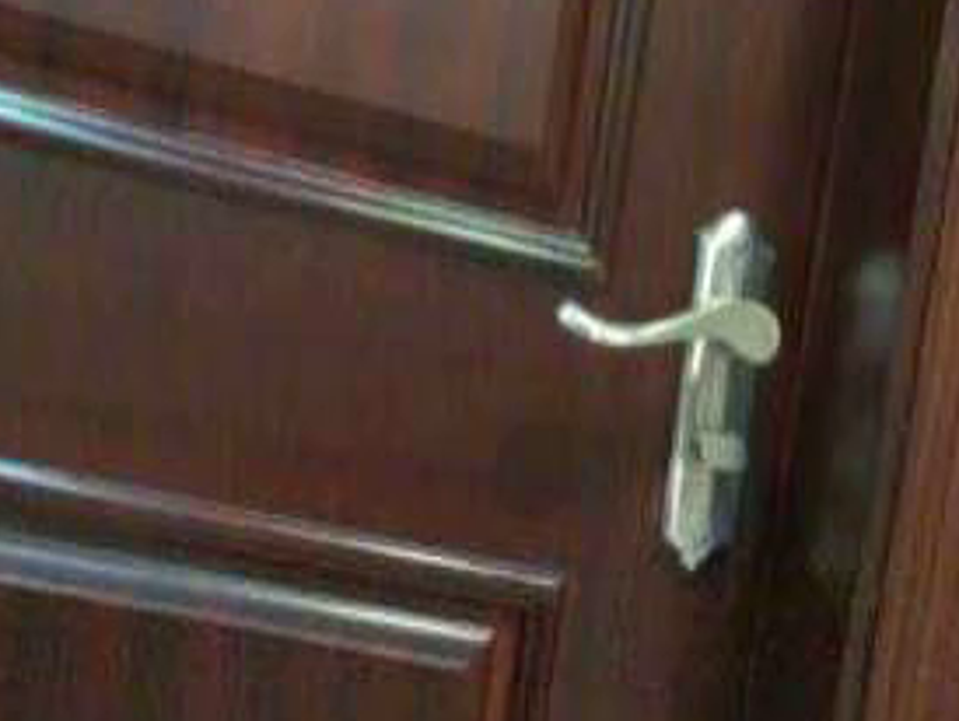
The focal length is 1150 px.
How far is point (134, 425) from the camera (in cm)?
60.5
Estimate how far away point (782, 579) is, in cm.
65.2
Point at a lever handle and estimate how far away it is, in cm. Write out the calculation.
Pixel: (736, 323)
Endpoints: (572, 332), (778, 332)
Apparent size = 778 - 572 = 206 px
True size: about 11.8 cm
Distance = focal length * true size / apparent size = 1150 * 11.8 / 206 = 65.9 cm
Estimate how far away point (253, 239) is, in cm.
61.0
